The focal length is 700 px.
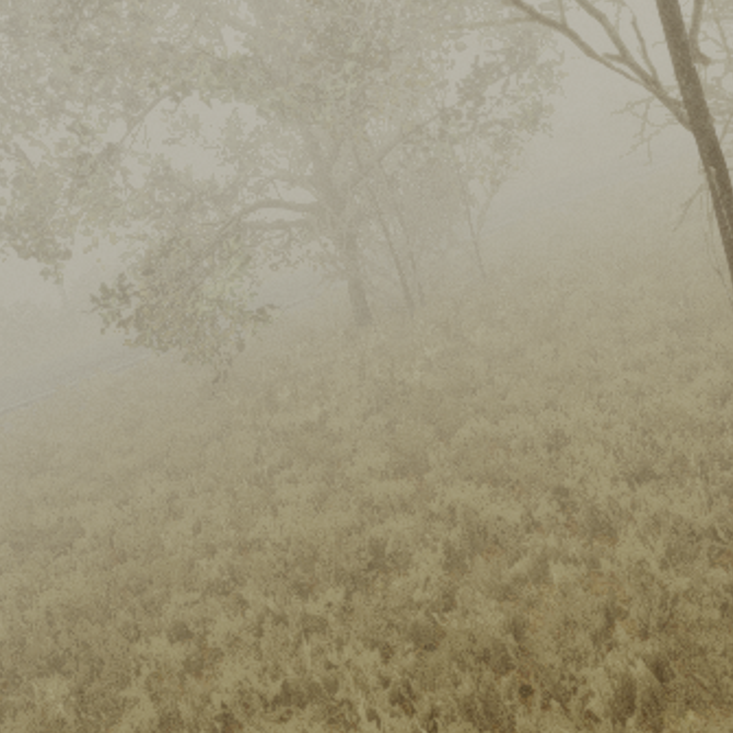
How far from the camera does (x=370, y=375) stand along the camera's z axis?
39.9ft

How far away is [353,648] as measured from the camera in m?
6.15

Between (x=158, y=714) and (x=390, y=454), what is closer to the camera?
(x=158, y=714)

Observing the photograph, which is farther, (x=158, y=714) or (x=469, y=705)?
(x=158, y=714)

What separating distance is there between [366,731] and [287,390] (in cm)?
756

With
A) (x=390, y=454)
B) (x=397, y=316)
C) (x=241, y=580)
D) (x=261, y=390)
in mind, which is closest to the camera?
(x=241, y=580)

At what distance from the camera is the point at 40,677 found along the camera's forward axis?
7385 millimetres

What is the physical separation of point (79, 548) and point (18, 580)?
941 mm

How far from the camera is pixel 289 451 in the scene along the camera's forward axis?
10257 mm

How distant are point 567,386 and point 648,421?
1.94 meters

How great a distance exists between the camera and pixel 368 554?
7.47m

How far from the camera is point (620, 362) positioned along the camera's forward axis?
10097 millimetres

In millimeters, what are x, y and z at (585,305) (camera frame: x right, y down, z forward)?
(3743, -1143, 12273)

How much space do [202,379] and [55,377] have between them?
988 cm

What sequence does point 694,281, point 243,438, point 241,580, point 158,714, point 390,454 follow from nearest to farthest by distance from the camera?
point 158,714, point 241,580, point 390,454, point 243,438, point 694,281

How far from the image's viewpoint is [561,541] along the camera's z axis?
269 inches

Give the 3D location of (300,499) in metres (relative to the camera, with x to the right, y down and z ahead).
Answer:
(-0.80, 1.50, 8.68)

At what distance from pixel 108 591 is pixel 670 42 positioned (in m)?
7.70

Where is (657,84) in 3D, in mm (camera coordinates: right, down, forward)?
(2107, -2060, 4905)

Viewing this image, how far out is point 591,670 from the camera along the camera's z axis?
5.23 meters

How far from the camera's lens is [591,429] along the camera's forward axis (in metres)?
7.59

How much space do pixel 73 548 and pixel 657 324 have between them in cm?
895

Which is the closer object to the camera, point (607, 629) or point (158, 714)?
point (607, 629)
